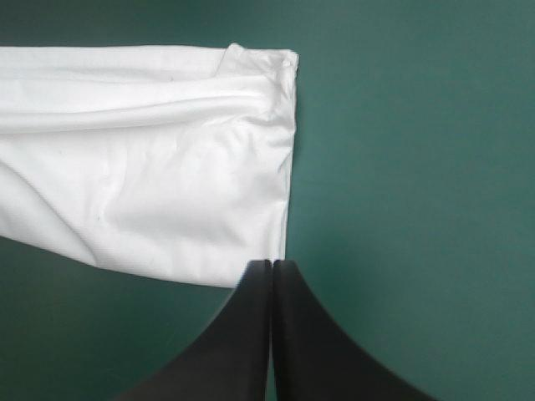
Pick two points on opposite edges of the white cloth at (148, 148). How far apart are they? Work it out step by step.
True size ≈ 20.4 cm
Edges: (148, 46), (148, 276)
Size in pixels = 276 - 46 = 230 px
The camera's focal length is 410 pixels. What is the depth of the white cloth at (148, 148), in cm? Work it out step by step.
Depth = focal length × true size / size in pixels = 410 × 20.4 / 230 = 36.4 cm
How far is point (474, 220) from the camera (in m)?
0.31
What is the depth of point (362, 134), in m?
0.34
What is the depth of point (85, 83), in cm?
36.5
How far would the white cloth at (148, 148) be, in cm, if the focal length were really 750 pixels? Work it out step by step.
Depth = focal length × true size / size in pixels = 750 × 20.4 / 230 = 66.5 cm
